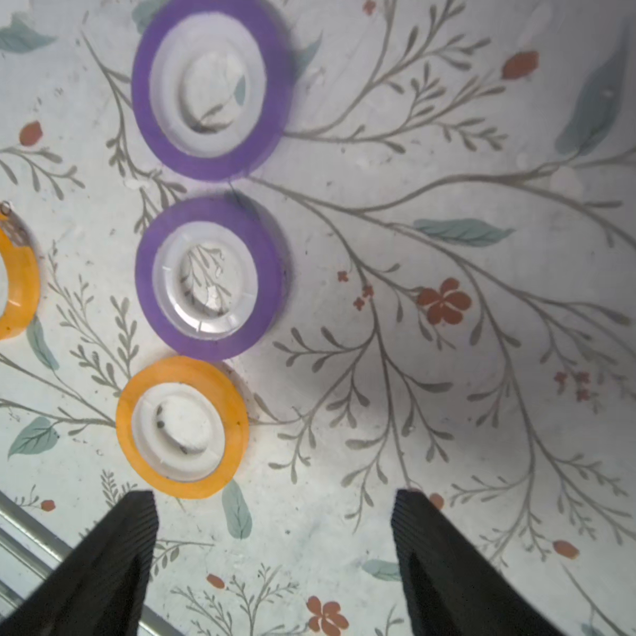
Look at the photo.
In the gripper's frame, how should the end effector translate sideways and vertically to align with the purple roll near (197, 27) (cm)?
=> left: 2.6cm; up: 11.3cm
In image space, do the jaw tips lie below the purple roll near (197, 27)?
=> yep
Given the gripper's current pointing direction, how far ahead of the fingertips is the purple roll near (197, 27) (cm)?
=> approximately 7.9cm
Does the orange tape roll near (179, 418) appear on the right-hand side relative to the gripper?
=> nope
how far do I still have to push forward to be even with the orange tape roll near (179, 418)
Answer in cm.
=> approximately 5.3cm
